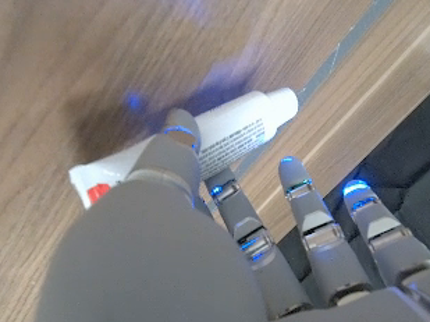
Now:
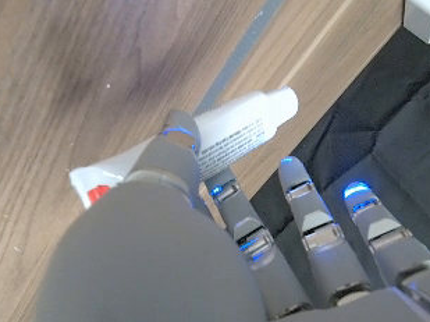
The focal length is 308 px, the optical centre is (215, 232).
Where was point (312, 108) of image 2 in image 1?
[342, 164]
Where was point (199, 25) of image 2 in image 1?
hidden
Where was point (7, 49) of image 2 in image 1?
[57, 138]
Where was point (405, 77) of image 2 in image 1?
out of view
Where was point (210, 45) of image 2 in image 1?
hidden
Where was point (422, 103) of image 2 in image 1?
out of view
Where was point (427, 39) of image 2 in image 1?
out of view
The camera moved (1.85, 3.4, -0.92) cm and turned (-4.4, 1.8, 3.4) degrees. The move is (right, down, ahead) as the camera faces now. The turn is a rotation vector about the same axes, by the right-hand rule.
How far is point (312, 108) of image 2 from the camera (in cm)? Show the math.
Match in image 1: (342, 164)
Lens distortion: small, but non-square pixels can throw off triangulation
Estimated depth ≈ 43.8 cm
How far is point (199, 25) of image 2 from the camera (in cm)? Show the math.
Match in image 1: hidden, so can't triangulate
Estimated depth ≈ 21.1 cm
